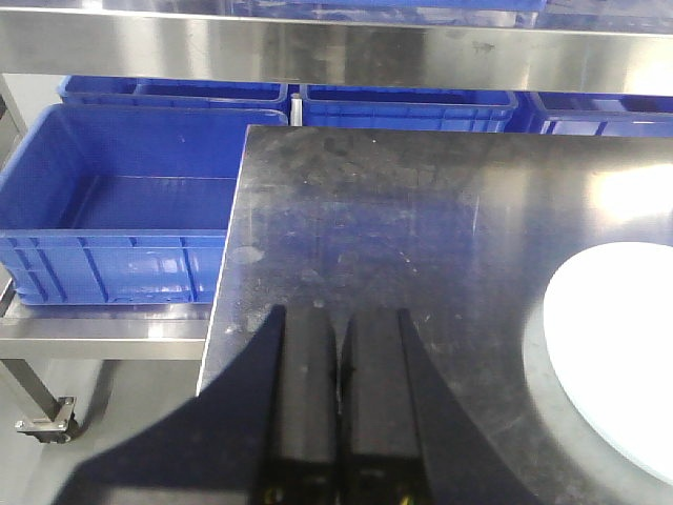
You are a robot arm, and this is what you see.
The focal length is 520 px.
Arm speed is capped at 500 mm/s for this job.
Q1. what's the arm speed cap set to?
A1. 500 mm/s

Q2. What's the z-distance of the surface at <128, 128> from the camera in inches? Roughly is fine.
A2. around 37 inches

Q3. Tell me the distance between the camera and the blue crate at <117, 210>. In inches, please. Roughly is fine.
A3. around 37 inches

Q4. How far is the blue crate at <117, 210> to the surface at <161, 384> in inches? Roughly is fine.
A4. around 19 inches

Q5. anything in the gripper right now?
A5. No, nothing is visible between the fingers.

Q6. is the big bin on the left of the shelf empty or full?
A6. It looks empty.

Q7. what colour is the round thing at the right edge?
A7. White

